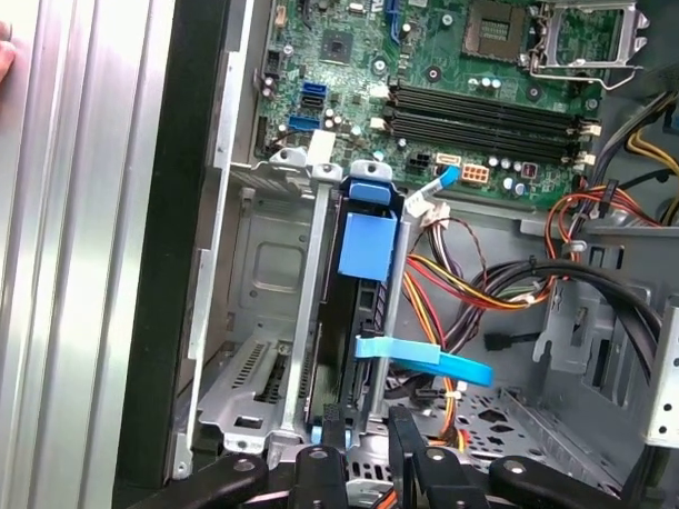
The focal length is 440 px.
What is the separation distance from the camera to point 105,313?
13.57 inches

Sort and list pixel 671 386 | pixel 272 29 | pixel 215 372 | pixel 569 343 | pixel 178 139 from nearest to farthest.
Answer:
1. pixel 178 139
2. pixel 671 386
3. pixel 215 372
4. pixel 569 343
5. pixel 272 29

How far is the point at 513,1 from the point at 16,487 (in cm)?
54.0

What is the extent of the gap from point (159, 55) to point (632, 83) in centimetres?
34.8

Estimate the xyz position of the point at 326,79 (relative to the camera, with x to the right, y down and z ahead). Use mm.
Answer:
(-10, -127, 318)

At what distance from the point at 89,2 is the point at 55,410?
31.8cm

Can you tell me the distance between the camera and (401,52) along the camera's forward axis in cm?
31.8

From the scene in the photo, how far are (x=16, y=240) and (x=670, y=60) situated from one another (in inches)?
18.68

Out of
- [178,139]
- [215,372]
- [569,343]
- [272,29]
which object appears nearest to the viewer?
[178,139]

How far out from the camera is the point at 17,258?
1.111 feet

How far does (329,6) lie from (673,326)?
0.288 meters

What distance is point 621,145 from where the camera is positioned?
31.2 centimetres

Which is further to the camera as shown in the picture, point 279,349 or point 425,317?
point 279,349

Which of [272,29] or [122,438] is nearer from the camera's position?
[122,438]

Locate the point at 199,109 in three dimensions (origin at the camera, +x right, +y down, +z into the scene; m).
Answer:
(-0.052, -0.054, 0.163)

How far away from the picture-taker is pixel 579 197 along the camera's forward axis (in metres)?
0.302

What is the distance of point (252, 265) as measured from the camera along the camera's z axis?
339 mm

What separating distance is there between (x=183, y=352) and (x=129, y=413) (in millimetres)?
31

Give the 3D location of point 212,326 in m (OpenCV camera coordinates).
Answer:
(-0.082, 0.046, 0.283)

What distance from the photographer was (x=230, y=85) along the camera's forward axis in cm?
16.9

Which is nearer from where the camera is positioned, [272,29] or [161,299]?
[161,299]

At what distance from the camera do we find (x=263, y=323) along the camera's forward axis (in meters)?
0.342

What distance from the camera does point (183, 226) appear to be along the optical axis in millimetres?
166
